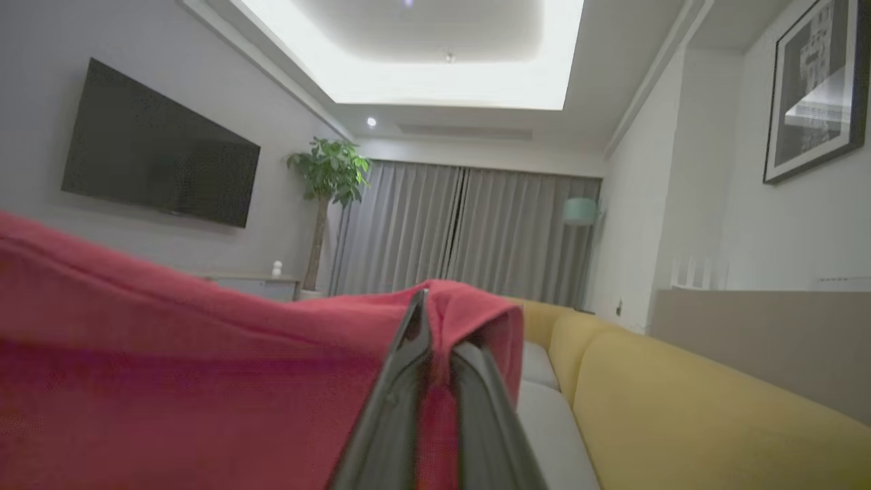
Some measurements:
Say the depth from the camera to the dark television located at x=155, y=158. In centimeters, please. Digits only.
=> 209.5
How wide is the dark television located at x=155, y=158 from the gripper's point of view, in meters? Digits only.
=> 0.719
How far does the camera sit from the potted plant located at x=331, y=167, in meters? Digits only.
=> 3.336
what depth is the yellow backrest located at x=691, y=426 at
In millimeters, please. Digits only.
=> 554
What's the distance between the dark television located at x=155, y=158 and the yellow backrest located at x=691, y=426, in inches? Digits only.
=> 113.8
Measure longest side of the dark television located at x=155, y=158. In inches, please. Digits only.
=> 46.8
